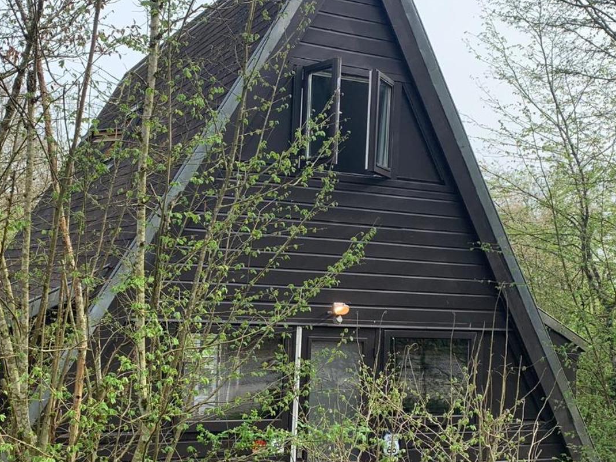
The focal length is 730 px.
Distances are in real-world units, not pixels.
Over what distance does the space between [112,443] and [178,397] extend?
1525 millimetres

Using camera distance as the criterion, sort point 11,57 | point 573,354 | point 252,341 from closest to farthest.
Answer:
point 11,57 → point 252,341 → point 573,354

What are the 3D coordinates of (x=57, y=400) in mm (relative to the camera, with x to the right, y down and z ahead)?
(-1146, 777, 3277)

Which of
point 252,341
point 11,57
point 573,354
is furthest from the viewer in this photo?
point 573,354

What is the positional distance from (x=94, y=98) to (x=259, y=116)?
313 centimetres

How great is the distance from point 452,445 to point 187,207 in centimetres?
250

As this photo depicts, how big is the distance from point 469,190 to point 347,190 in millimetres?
1279

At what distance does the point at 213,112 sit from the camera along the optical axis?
3.82 metres

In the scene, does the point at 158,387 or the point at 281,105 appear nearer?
the point at 158,387

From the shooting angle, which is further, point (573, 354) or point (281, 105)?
point (573, 354)

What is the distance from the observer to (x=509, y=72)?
401 inches

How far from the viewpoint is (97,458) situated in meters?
3.41

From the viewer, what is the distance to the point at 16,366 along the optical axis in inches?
134

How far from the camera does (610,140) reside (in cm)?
908

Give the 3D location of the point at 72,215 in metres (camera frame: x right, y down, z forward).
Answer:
(-1.20, -0.08, 3.70)

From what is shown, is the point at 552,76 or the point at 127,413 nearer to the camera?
the point at 127,413

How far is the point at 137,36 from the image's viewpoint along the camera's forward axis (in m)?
3.63

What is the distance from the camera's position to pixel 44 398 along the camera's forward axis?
3.44m

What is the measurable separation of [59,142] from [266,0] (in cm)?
230

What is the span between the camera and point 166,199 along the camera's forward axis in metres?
3.72

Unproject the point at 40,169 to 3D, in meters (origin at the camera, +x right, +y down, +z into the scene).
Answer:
(-1.39, -0.32, 3.80)

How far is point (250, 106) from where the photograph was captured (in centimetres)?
640

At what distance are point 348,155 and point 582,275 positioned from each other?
13.2 feet
